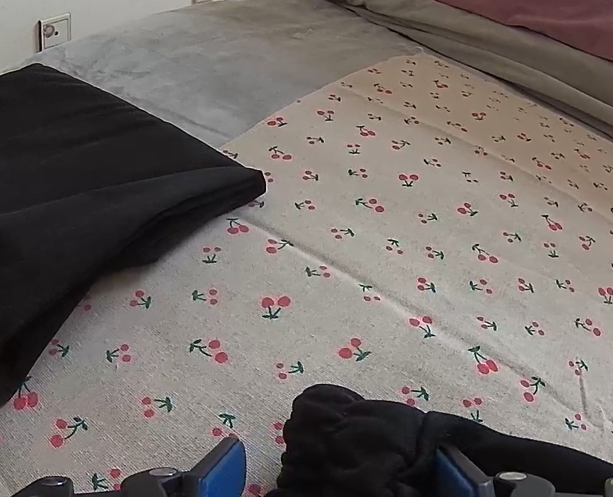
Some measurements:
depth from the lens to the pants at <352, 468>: 0.132 m
